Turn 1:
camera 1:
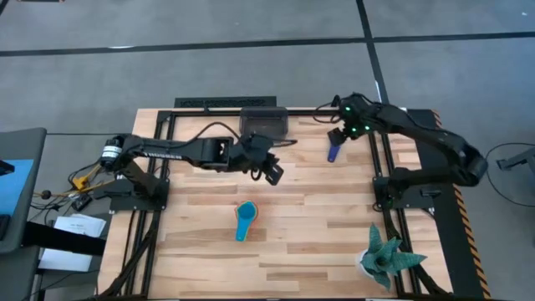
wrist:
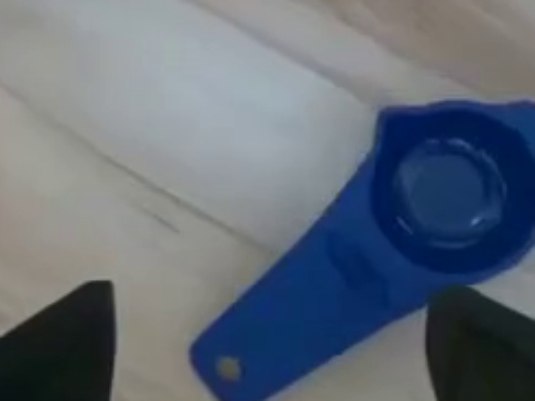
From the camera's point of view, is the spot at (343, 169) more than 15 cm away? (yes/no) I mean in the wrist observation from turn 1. yes
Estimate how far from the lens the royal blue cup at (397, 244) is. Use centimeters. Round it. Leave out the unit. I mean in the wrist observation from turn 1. 21
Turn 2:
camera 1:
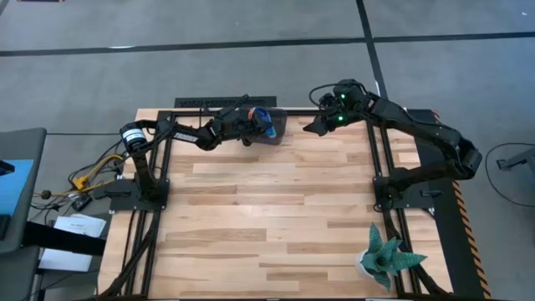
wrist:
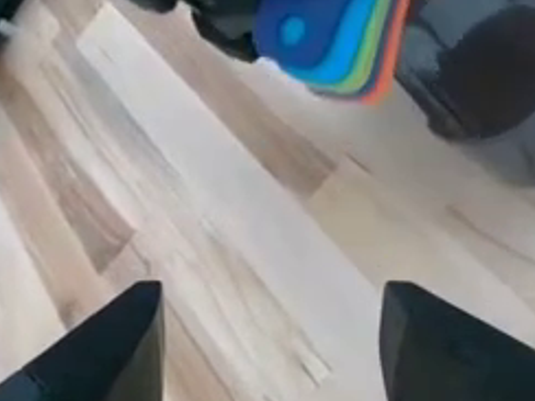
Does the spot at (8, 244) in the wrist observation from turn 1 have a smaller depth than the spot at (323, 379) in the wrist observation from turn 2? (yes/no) yes
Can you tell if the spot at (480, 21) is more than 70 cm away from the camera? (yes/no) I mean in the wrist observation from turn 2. no
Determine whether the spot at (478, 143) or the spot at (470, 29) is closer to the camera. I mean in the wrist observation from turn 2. spot at (478, 143)
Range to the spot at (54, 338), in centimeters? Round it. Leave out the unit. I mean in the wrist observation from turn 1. 8
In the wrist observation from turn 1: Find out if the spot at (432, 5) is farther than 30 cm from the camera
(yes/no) no
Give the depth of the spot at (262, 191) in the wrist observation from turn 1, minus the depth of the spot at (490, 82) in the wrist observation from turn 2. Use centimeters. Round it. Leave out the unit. -11
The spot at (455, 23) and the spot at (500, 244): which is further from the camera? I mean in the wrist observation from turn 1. spot at (455, 23)
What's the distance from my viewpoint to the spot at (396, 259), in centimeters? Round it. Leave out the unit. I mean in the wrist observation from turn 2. 36
